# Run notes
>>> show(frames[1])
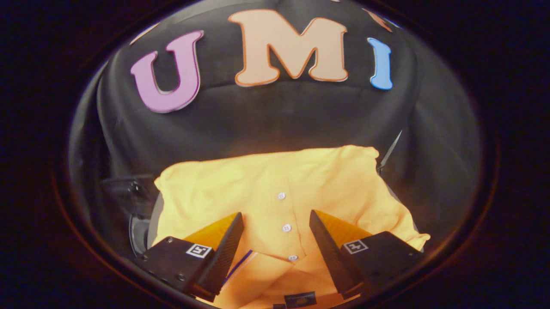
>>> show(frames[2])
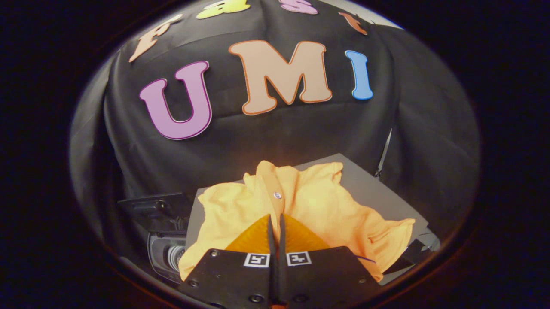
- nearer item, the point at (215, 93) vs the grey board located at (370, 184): grey board located at (370, 184)
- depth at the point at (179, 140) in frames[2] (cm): 42.3
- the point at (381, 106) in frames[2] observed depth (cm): 50.6
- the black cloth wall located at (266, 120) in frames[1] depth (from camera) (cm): 41.0
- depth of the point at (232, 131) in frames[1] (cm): 42.1
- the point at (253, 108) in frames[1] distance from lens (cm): 37.5
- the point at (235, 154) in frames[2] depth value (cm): 50.9
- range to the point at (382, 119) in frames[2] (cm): 55.1
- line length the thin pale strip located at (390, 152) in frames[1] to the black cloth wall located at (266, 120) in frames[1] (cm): 85.0
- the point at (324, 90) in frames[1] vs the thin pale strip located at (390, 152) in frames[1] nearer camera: point at (324, 90) in frames[1]
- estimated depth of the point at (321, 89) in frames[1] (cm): 34.4
